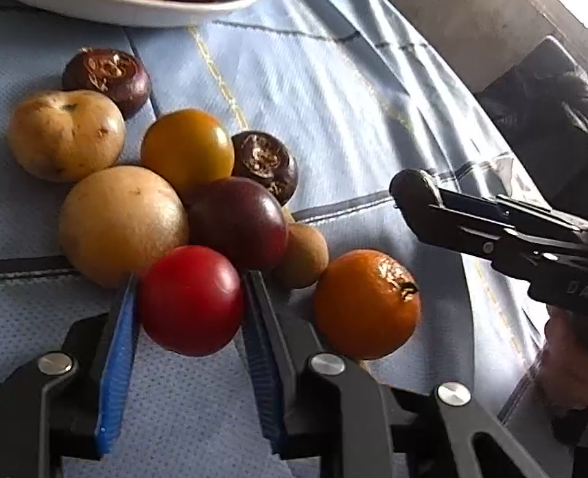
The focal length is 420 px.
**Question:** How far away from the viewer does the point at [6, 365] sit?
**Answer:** 0.103 meters, roughly.

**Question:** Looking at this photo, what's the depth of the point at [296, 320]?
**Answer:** About 0.102 meters from the camera.

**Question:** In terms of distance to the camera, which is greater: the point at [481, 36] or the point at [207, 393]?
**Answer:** The point at [481, 36] sits farther back.

